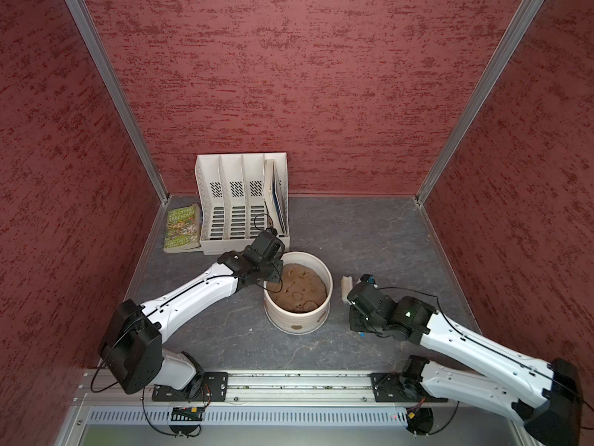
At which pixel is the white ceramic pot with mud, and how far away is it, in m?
(299, 304), 0.800 m
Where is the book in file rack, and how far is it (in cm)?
(275, 198), 92.0 cm
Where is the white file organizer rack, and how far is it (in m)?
(245, 196), 1.139 m
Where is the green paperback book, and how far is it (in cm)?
(182, 233), 104.9 cm
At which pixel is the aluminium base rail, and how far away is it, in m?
(243, 387), 0.769 m
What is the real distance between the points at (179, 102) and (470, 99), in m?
0.996
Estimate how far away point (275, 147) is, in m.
1.078
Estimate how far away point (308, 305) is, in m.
0.783
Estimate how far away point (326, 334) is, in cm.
85.1
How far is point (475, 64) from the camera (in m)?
0.841
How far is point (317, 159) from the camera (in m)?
1.121
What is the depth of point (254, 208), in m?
1.182
